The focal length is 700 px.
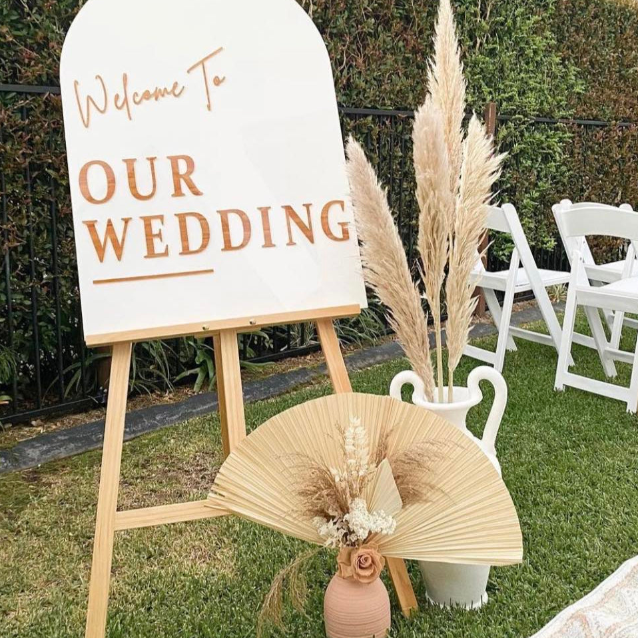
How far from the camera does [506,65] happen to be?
199 inches

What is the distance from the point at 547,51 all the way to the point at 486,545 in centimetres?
492

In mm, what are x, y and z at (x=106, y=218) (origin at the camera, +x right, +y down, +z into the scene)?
(-484, -229, 1601)

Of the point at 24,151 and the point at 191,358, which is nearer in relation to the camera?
the point at 24,151

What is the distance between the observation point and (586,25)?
5761 mm

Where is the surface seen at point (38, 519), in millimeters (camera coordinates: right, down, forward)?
(-912, 651, 2326)

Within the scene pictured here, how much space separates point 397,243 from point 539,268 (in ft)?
16.2

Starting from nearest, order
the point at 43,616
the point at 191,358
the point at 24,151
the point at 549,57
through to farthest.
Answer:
the point at 43,616 → the point at 24,151 → the point at 191,358 → the point at 549,57

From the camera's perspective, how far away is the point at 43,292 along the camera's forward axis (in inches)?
122

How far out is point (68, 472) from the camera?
8.80 ft

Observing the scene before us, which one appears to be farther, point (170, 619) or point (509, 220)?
point (509, 220)

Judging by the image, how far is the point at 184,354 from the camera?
11.8ft

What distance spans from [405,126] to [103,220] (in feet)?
10.2

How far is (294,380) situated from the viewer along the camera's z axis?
367 centimetres

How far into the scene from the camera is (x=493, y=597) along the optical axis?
1815 millimetres

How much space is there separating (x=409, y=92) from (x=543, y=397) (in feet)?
7.26

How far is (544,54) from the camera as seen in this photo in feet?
17.8

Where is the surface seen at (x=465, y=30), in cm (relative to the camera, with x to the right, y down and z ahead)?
(102, -200, 478)

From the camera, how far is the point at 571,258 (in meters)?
3.38

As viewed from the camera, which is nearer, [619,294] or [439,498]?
[439,498]

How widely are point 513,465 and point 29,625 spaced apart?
5.36 ft

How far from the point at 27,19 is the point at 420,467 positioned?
252 cm

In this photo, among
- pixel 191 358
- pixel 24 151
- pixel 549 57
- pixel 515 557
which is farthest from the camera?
pixel 549 57
